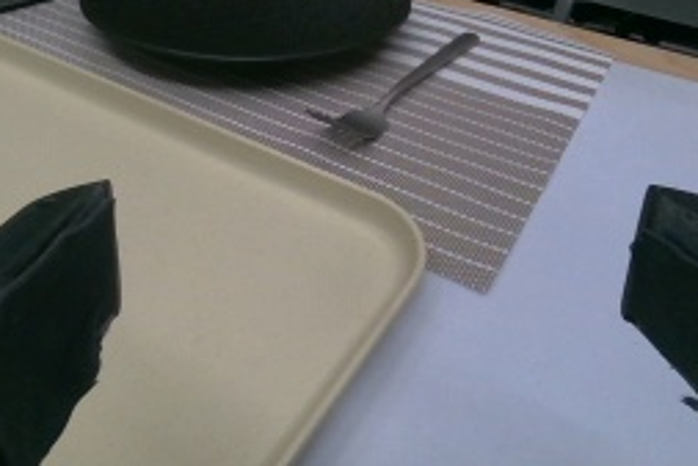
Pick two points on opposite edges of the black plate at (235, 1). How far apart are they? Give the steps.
True span ≈ 20.1 cm
Opposite edges: (81, 2), (406, 2)
Span in the image = 406 − 81 = 325 px
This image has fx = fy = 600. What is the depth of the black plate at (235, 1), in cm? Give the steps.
Distance = focal length × true span ÷ span in the image = 600 × 20.1 ÷ 325 = 37.1 cm
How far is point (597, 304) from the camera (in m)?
0.216
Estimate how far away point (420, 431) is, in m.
0.175
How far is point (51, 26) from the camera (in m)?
0.378
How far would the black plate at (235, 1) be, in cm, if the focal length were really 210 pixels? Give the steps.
Distance = focal length × true span ÷ span in the image = 210 × 20.1 ÷ 325 = 13.0 cm
